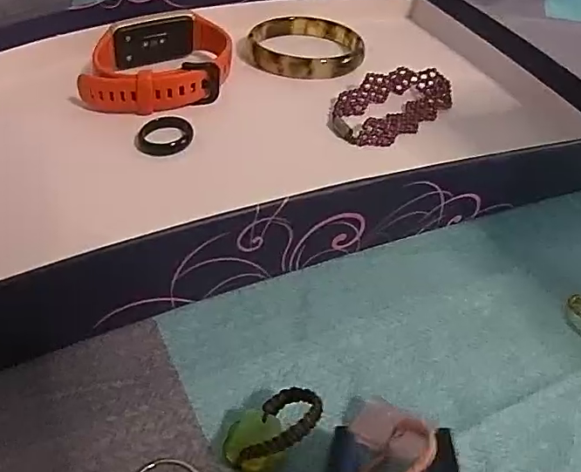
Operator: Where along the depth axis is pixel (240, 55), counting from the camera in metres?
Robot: From the lens, pixel (240, 55) is about 0.264 meters away.
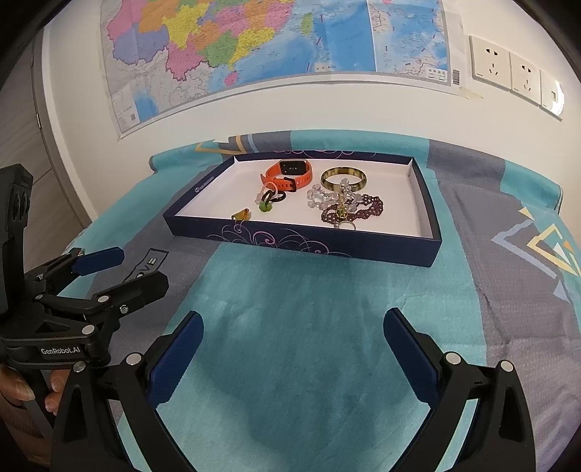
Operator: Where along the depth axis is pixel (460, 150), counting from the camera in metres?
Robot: From the lens, pixel (460, 150) is about 0.280 meters away.
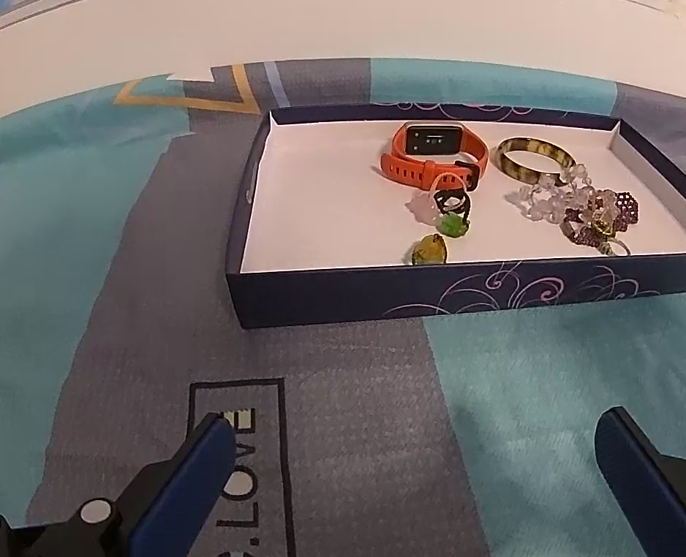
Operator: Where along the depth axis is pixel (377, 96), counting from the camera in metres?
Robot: From the lens, pixel (377, 96) is about 0.380 meters away.
